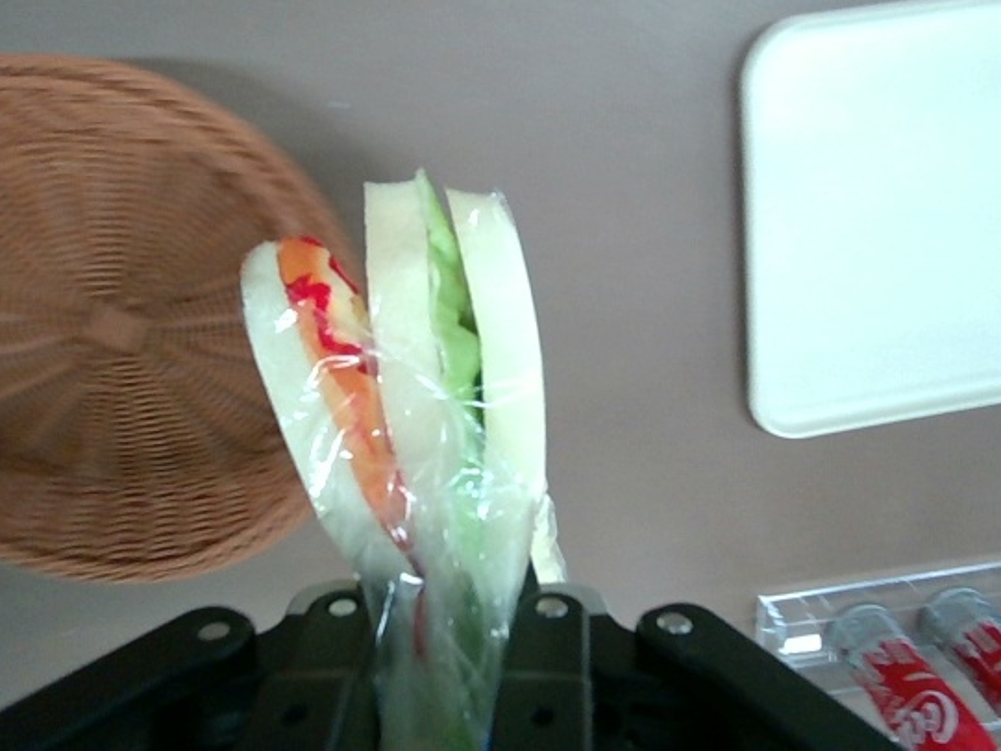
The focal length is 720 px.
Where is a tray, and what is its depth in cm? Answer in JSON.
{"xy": [924, 217], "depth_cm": 44.6}
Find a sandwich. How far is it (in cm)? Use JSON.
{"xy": [409, 400], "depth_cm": 12.4}
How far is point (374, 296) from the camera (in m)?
0.13
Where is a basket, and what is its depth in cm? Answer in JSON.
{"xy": [76, 317], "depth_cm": 40.5}
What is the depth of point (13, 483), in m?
0.42
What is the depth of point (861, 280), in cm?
45.5
